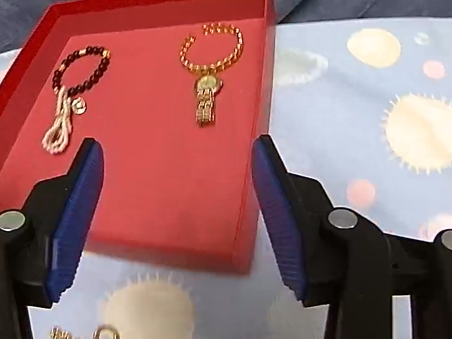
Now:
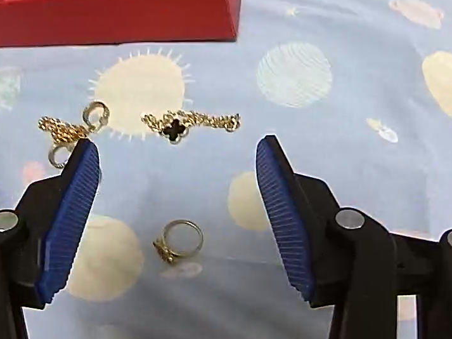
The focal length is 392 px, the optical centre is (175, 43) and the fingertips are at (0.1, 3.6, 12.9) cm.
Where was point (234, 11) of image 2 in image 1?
[249, 249]
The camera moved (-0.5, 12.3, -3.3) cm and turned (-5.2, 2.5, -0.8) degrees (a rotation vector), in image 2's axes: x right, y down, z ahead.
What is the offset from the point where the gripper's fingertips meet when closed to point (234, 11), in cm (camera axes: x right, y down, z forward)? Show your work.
Match in image 1: (249, 249)
Lens distortion: too large to triangulate
Estimated depth: about 24.8 cm
Right of the camera = (x - centre x) * depth / focal length = (234 - 175) * 24.8 / 392 = 3.7 cm
Down from the camera = (y - centre y) * depth / focal length = (11 - 43) * 24.8 / 392 = -2.0 cm
From the fingertips = (right, down, depth) - fingertips = (3.7, -2.0, 24.8) - (0.1, 3.6, 12.9) = (3.6, -5.6, 11.9) cm
Between the fingers? no
